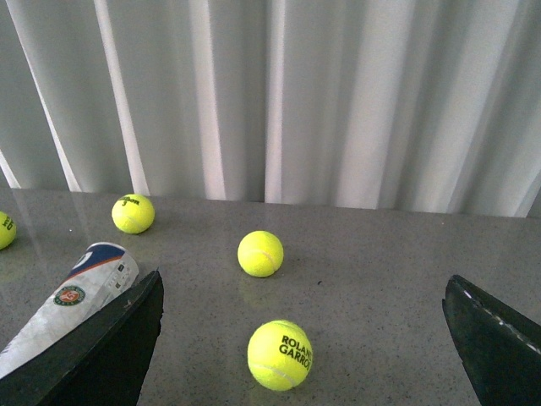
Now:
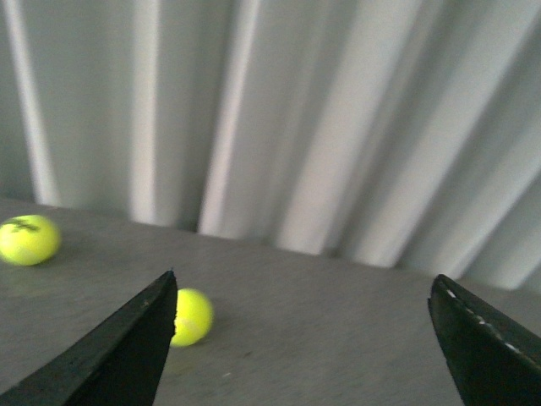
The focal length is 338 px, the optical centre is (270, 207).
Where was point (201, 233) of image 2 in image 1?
[266, 202]
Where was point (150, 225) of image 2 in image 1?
[222, 200]
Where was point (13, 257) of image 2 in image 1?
[123, 227]
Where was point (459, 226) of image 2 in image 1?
[515, 158]
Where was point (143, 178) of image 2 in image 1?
[212, 157]
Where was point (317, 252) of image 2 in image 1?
[374, 206]
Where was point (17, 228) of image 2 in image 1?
[124, 202]
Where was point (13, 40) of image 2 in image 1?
[109, 60]
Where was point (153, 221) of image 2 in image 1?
[224, 197]
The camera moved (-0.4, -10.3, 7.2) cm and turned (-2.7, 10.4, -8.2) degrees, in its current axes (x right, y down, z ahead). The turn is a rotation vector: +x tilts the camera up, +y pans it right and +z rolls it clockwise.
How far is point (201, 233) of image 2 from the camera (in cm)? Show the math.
Match in image 1: (266, 202)
Lens distortion: small
Without the rotation = (266, 202) rotated by (2.7, -10.4, 8.2) degrees = (206, 181)
Parallax in y = 181 - 233 = -52 px
Pixels from centre = 181 - 207 = -26 px
Depth = (focal length * move down - pixels from centre * move ahead) / parallax = (338 * (-10.3) - (-26) * 7.2) / (-52) = (-3481.4 - (-187.2)) / (-52) = -3294.2 / (-52) = 63.3 cm
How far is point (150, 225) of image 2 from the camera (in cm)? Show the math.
Match in image 1: (222, 200)
Lens distortion: small
Without the rotation = (222, 200) rotated by (2.7, -10.4, 8.2) degrees = (160, 172)
Parallax in y = 172 - 225 = -53 px
Pixels from centre = 172 - 207 = -35 px
Depth = (focal length * move down - pixels from centre * move ahead) / parallax = (338 * (-10.3) - (-35) * 7.2) / (-53) = (-3481.4 - (-252)) / (-53) = -3229.4 / (-53) = 60.9 cm
